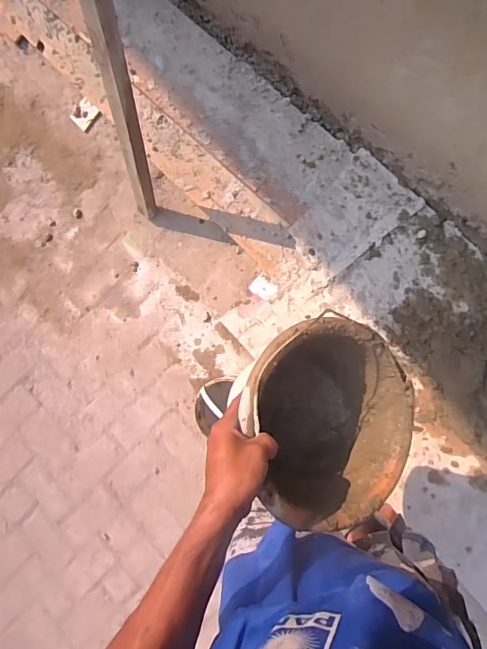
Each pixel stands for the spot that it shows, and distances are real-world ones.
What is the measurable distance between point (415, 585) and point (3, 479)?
4.041ft

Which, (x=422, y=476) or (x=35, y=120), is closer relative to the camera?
(x=422, y=476)

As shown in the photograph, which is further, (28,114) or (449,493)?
(28,114)

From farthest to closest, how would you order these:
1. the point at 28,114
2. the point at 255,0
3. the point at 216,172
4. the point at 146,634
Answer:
the point at 28,114 > the point at 216,172 > the point at 255,0 > the point at 146,634

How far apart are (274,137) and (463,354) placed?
739mm

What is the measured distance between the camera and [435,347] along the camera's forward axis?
1.030 metres

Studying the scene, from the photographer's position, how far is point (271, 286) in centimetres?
125.4

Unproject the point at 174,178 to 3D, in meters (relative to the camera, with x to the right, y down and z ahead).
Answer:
(-0.199, -0.420, 1.253)

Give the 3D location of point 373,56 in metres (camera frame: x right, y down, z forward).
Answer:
(0.237, -0.492, 0.797)

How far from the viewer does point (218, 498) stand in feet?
1.360

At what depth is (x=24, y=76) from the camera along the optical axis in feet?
4.410

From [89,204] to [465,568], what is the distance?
1.427 meters

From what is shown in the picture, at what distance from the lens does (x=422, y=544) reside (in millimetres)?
727

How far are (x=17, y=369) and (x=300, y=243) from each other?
0.951 metres

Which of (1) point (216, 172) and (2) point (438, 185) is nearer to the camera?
(2) point (438, 185)

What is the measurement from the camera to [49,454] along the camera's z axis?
1.303 m

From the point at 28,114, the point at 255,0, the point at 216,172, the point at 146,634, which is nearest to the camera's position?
the point at 146,634

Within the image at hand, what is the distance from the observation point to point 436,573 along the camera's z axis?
2.146ft

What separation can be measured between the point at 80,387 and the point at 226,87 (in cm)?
97.4

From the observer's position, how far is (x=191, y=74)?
1211 millimetres

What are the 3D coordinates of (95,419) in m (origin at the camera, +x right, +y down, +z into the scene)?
(-0.453, 0.291, 1.331)

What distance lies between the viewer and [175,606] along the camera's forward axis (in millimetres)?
386

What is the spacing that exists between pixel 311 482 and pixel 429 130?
0.683 m
